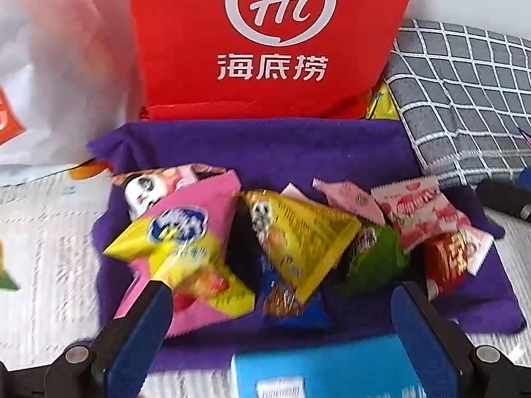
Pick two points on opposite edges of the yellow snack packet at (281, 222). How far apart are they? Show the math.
True span: about 8.2 cm
Edge pixels: (244, 192), (335, 265)
Span in pixels = sqrt((335 - 244)^2 + (265 - 192)^2) = 117 px
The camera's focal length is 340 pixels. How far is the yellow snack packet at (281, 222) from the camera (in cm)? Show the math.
Depth = focal length * true span / span in pixels = 340 * 8.2 / 117 = 23.8 cm
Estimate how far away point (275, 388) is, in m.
0.163
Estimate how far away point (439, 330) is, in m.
0.081
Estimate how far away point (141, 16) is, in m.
0.208
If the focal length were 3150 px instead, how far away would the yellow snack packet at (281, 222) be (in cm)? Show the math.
Depth = focal length * true span / span in pixels = 3150 * 8.2 / 117 = 220.8 cm
